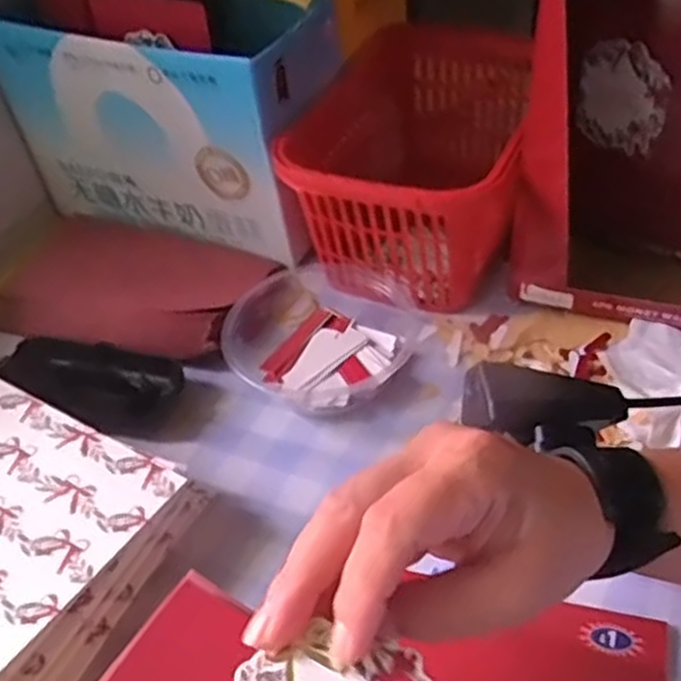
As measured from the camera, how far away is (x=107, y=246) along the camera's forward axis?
59.7 centimetres

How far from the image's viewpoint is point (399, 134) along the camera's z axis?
2.060 feet

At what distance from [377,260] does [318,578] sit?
0.298 metres

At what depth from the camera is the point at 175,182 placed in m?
0.570

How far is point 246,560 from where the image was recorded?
41.0cm

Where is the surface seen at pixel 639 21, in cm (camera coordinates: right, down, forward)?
(18.7, -19.9, 46.2)

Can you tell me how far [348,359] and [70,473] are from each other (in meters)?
0.169

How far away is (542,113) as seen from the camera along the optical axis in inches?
16.67

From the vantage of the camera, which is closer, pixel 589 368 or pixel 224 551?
pixel 224 551

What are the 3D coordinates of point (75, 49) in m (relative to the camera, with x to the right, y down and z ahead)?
(-0.166, -0.185, 0.520)

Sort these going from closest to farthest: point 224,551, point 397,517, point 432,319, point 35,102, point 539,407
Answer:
point 397,517 → point 539,407 → point 224,551 → point 432,319 → point 35,102

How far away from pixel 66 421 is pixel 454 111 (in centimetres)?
39.2

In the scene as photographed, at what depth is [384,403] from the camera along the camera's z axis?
0.475 m

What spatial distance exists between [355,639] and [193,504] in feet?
0.691

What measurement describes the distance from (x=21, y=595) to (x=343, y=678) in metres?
0.181

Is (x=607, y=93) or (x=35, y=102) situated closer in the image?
(x=607, y=93)

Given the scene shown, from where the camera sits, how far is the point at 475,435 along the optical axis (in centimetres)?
25.2

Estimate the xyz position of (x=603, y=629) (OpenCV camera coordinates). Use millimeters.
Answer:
(126, 139, 352)

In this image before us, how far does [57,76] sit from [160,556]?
33.4 centimetres

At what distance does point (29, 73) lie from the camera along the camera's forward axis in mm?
560

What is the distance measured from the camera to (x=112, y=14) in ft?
1.670

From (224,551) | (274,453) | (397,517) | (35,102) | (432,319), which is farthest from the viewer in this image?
(35,102)

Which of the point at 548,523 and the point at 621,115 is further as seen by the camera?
the point at 621,115
